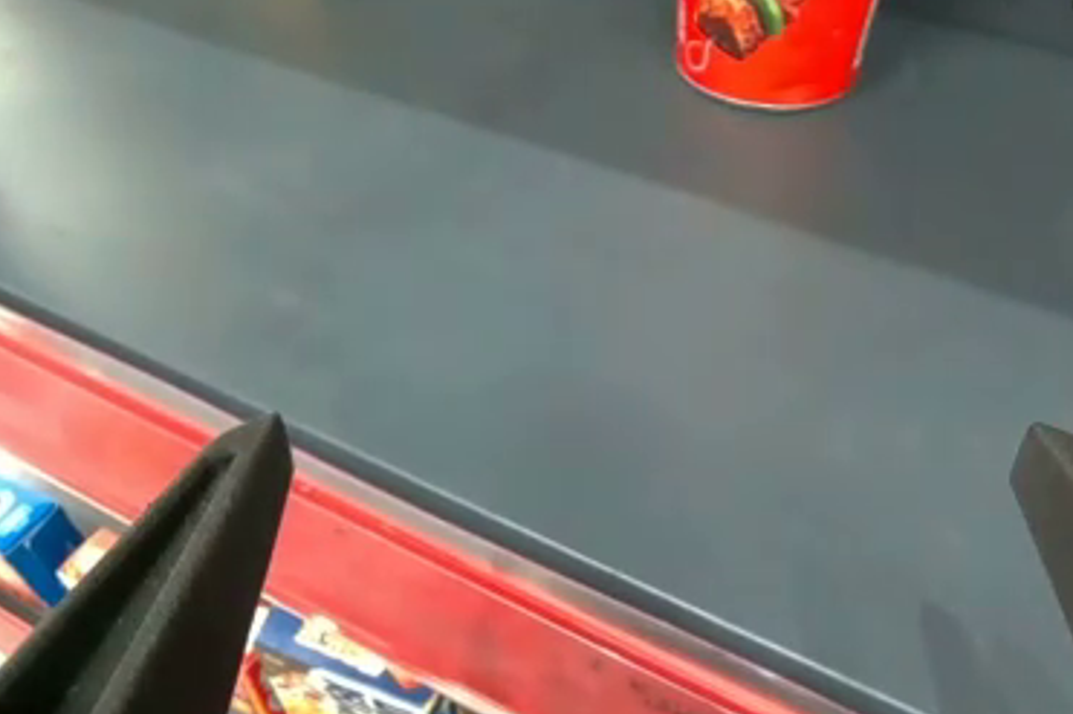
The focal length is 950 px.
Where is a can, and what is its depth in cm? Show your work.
Location: (773, 13)
Edge pixels: (678, 34), (866, 34)
Apparent size = 866 - 678 = 188 px
True size ≈ 6.5 cm
Distance = focal length * true size / apparent size = 950 * 6.5 / 188 = 32.8 cm
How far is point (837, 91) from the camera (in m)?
0.333
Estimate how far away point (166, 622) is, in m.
0.086
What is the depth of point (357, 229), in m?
0.283
